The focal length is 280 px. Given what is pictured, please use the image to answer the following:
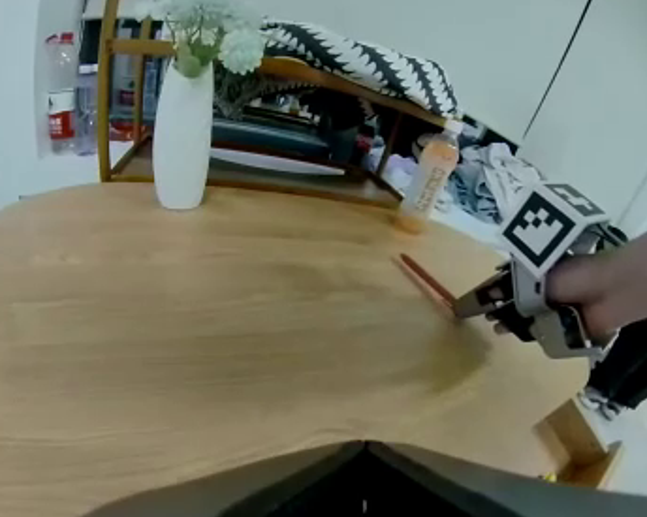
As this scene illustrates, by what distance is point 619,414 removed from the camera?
2.712 feet

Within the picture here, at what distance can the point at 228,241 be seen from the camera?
0.360 meters

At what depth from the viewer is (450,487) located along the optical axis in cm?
5.3

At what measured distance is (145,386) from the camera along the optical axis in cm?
17.8

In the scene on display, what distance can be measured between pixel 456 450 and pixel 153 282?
0.319 metres

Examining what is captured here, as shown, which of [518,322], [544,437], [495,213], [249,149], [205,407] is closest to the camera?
[205,407]

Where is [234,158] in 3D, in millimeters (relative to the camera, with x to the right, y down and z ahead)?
(-246, -276, 776)

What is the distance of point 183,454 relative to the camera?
0.147 metres

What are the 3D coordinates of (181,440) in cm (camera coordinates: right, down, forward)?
(-9.5, 11.3, 15.3)

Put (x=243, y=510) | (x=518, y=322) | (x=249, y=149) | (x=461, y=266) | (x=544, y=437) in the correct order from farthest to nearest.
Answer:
(x=249, y=149)
(x=461, y=266)
(x=544, y=437)
(x=518, y=322)
(x=243, y=510)

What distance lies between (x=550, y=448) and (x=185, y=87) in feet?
2.379

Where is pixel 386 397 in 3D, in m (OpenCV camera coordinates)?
(0.052, 0.118, 0.217)

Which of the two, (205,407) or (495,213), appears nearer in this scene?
(205,407)

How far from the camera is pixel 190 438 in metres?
0.156

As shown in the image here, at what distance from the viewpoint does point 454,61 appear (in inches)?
36.34

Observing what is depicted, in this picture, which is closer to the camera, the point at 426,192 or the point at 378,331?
the point at 378,331

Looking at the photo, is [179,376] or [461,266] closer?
[179,376]

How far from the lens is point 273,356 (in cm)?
23.0

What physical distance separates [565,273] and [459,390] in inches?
5.90

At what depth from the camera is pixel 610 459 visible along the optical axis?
0.221m

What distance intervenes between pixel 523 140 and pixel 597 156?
0.798 meters

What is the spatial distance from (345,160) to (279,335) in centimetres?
85.8

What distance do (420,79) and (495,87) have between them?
0.865m
